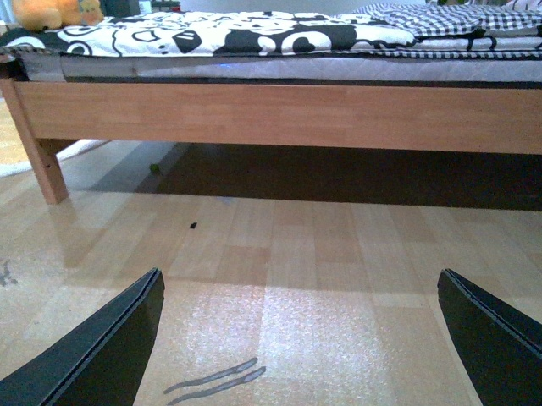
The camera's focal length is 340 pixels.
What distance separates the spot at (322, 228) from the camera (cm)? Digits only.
103.2

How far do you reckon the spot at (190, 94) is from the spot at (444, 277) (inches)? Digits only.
35.2

